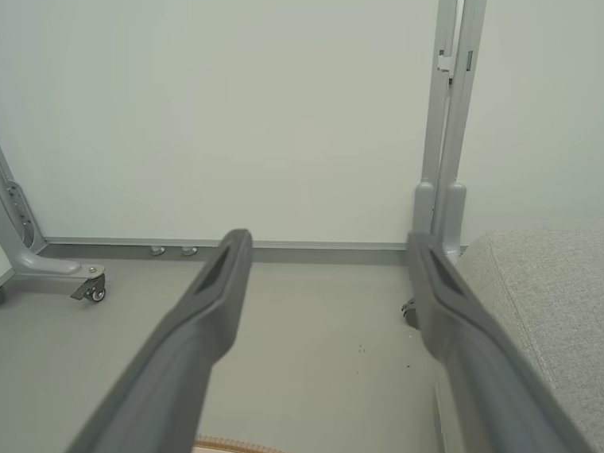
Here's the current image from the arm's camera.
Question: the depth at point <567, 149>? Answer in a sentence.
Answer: The estimated depth of point <567, 149> from the camera is 73.9 cm.

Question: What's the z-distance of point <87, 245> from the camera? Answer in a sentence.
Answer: In this image, the depth of point <87, 245> is roughly 104.2 cm.

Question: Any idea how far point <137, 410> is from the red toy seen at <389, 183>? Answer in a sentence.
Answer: I'd need a view that shows the red toy, and this one doesn't.

